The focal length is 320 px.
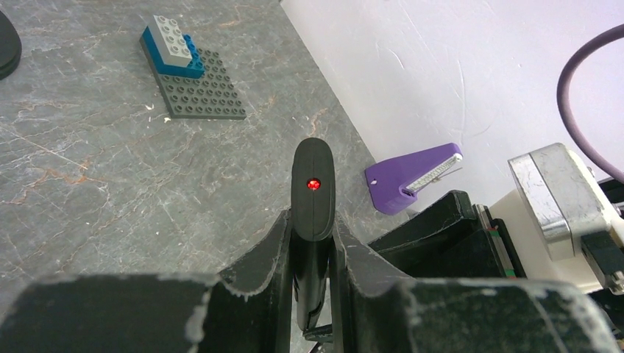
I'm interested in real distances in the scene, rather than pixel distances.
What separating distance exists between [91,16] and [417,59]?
65.2cm

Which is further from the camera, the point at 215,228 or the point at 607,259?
the point at 215,228

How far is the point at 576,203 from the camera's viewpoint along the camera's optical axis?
124 millimetres

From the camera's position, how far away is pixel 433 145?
2.609 feet

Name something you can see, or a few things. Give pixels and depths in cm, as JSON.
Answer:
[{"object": "grey marbled table", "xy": [111, 184], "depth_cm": 32.2}]

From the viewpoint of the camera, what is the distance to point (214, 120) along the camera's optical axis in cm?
47.0

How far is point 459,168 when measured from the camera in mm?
776

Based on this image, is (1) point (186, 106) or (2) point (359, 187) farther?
(2) point (359, 187)

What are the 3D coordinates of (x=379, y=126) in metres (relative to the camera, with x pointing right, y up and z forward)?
(0.168, 0.136, 0.854)

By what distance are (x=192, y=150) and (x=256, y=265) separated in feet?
1.20

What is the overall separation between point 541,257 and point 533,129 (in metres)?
0.65

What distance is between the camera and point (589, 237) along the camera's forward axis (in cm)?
12.2

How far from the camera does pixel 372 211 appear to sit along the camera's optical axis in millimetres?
684

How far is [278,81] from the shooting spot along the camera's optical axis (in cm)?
65.2

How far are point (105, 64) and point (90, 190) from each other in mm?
171

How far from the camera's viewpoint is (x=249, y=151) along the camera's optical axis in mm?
492

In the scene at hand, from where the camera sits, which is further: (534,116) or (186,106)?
(534,116)

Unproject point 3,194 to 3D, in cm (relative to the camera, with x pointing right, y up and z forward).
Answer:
(-25.7, -1.5, 25.8)
